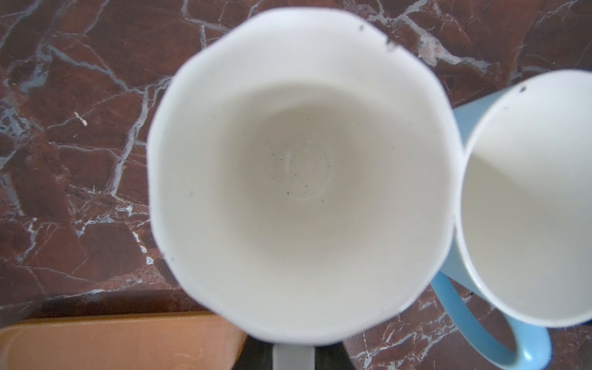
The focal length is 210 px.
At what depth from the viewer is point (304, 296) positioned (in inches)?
2.78

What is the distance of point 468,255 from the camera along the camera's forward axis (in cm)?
6.9

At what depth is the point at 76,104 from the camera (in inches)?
6.15

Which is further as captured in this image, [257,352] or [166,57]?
[166,57]

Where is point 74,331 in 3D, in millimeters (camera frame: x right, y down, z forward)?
(-169, 105, 159)

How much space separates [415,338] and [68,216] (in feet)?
0.983

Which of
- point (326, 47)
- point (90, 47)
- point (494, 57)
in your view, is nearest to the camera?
point (326, 47)

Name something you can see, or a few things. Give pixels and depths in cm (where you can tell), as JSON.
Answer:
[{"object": "blue mug", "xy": [528, 208], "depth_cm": 10.3}, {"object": "white mug", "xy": [304, 176]}]

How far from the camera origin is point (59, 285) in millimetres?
160

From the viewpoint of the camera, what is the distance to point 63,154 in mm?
157

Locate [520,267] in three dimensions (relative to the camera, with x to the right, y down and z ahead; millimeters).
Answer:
(102, 35, 93)

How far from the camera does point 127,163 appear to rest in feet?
0.526

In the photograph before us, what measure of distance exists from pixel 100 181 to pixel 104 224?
0.031 meters

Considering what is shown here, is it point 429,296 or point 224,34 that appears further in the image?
point 429,296

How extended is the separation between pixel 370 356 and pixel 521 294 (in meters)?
0.142

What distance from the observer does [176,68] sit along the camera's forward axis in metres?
0.160

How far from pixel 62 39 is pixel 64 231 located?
0.135 metres

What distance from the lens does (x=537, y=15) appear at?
17.7 centimetres
